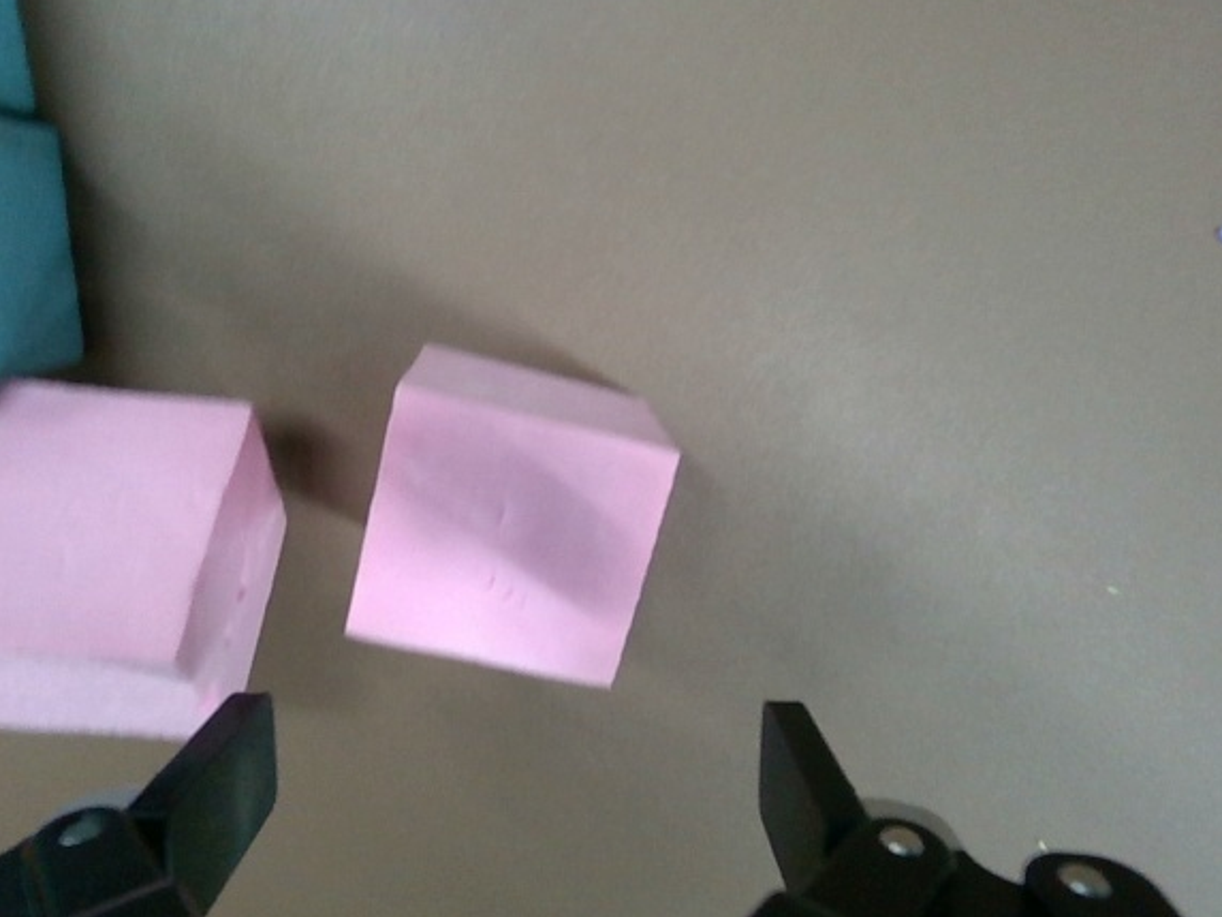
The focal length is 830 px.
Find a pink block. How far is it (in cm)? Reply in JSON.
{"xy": [77, 582], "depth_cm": 16.8}
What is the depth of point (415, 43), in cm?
20.9
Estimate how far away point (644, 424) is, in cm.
20.5
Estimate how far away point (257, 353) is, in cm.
22.5
